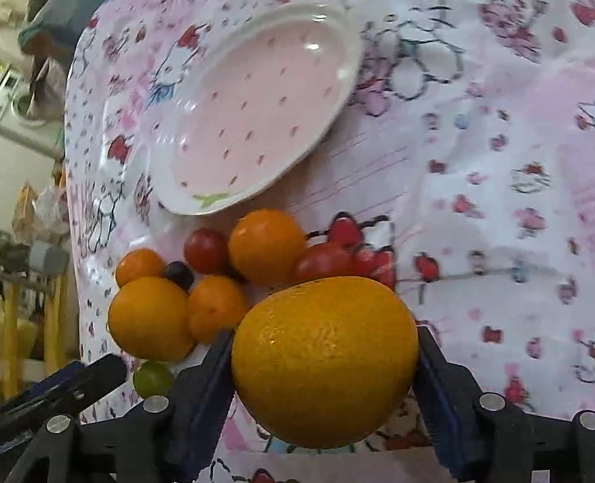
Which is further off, point (503, 300) or point (35, 97)?
A. point (35, 97)
B. point (503, 300)
Answer: A
Which is further off, point (465, 141) or point (314, 423)?
A. point (314, 423)
B. point (465, 141)
Answer: B
Which is further off, point (324, 362) or point (574, 296)?
A. point (574, 296)
B. point (324, 362)
Answer: A
From where this photo was taken, how far away is point (159, 39)?
A. 24.1 cm
B. 42.5 cm
C. 7.7 cm
D. 13.6 cm
Answer: B
If you stretched a string from point (574, 296) straight to point (159, 39), how long would it be?
A. 103.3 cm
B. 54.4 cm
Answer: B
